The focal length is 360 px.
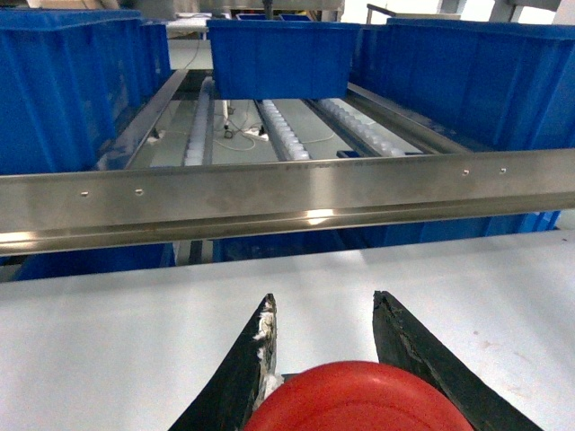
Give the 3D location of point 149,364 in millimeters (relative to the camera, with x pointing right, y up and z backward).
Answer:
(-163, -159, -404)

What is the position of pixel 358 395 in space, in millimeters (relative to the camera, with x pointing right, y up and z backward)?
(11, -30, -62)

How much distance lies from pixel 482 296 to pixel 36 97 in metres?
0.588

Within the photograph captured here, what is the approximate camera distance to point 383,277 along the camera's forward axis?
20.80 inches

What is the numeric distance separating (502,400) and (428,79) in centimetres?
74.0

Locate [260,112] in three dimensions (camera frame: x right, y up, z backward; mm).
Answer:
(-79, 252, -824)

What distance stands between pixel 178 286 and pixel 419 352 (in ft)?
1.519

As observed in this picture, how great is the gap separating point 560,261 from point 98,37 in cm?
74.6

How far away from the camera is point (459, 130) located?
0.614m

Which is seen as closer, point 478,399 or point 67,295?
point 478,399

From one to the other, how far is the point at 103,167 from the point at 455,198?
45.2cm

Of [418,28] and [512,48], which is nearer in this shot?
[512,48]

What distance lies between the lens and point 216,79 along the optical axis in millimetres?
846

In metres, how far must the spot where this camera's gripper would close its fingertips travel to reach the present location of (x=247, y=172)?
0.332

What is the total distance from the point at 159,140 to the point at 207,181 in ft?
0.639

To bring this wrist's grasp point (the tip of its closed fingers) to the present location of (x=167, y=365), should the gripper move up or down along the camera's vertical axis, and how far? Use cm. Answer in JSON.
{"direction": "down", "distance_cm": 13.8}

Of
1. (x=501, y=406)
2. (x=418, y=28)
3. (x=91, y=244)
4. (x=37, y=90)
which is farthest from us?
(x=418, y=28)

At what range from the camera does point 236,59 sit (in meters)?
0.812

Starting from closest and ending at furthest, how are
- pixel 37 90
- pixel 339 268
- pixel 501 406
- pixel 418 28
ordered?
1. pixel 501 406
2. pixel 37 90
3. pixel 339 268
4. pixel 418 28

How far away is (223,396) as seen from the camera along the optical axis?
0.210ft

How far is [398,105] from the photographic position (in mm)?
752

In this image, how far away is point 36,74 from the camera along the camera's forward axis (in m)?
0.340

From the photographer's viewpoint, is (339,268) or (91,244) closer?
(91,244)

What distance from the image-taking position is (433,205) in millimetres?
504

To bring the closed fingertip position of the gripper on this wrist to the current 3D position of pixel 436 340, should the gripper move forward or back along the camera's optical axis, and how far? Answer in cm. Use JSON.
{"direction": "back", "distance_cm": 2.4}

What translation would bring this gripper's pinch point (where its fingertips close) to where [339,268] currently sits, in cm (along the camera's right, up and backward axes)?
(5.7, -4.5, -43.8)

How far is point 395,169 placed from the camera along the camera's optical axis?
45.5cm
